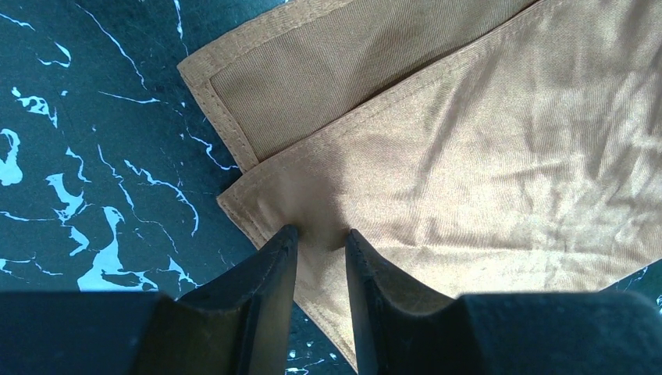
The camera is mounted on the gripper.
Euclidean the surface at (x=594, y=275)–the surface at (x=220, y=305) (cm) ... 28.4
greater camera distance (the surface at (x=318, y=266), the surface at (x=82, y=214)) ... surface at (x=318, y=266)
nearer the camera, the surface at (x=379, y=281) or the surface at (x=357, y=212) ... surface at (x=379, y=281)
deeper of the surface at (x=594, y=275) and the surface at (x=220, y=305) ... surface at (x=594, y=275)
